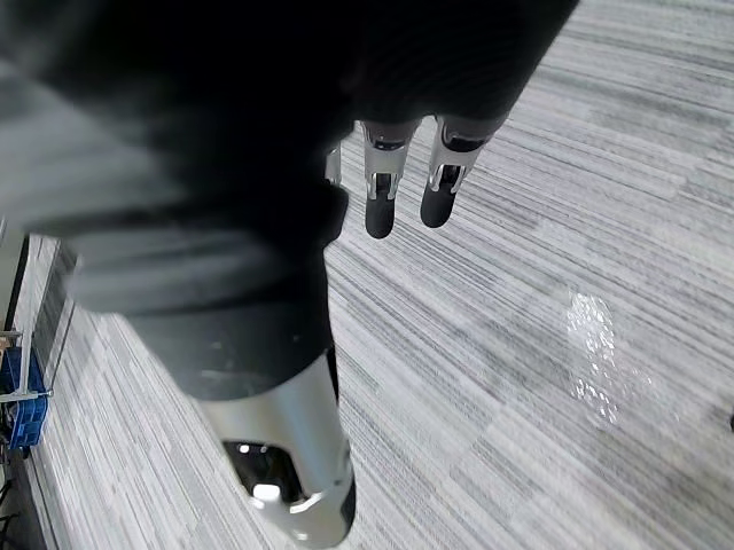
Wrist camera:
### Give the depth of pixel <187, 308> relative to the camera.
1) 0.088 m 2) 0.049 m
2) 0.049 m

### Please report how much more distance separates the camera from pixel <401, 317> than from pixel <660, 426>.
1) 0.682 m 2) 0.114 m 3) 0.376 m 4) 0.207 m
4) 0.207 m

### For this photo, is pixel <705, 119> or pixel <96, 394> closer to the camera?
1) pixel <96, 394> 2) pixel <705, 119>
2) pixel <705, 119>

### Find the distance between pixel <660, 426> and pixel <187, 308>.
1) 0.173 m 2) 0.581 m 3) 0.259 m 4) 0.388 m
2) 0.581 m

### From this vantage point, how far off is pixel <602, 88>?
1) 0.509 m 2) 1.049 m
1) 0.509 m

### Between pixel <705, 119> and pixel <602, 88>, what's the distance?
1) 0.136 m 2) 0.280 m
1) 0.136 m

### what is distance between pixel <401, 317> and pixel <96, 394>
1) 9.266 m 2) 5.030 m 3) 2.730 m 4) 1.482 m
4) 1.482 m

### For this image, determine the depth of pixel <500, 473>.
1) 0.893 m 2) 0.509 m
2) 0.509 m

